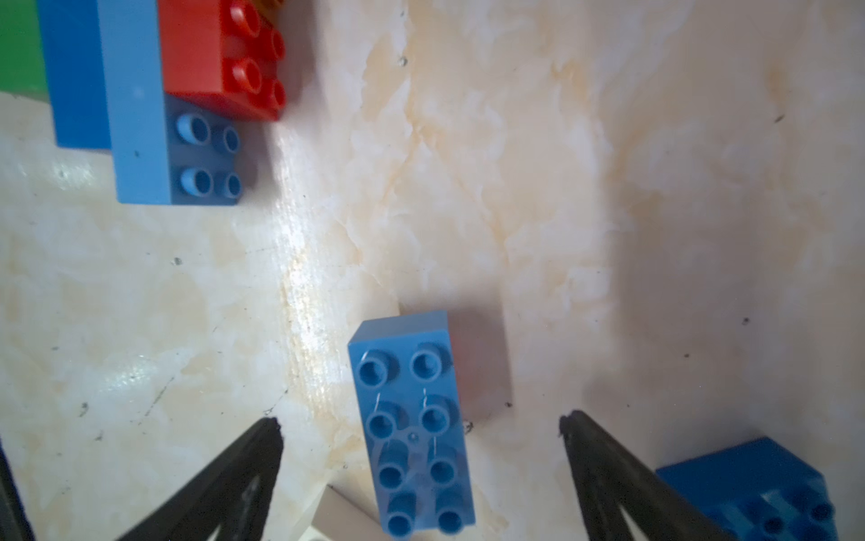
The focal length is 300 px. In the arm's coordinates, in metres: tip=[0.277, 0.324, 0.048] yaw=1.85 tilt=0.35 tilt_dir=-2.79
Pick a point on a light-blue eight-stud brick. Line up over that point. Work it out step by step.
Light-blue eight-stud brick: pixel (409, 449)
Spot straight below the gripper: (424, 435)
Gap right in the image: about -0.005 m
Gap up in the image: about -0.005 m
Image right, in the arm's axes = (cos(yaw), sin(yaw)) = (cos(1.85), sin(1.85)) = (-0.276, 0.961)
Image up, in the arm's axes = (-sin(yaw), cos(yaw)) = (-0.961, -0.276)
Move = gap right * image right + gap up * image up = -0.005 * (-0.276, 0.961) + (-0.005) * (-0.961, -0.276) = (0.006, -0.003) m
New position = tip + move = (0.277, 0.324) + (0.006, -0.003) = (0.283, 0.321) m
Length of the move = sqrt(0.006^2 + (-0.003)^2) = 0.007 m
Lined up before the move (within 0.02 m)? 0.007 < 0.02, so yes
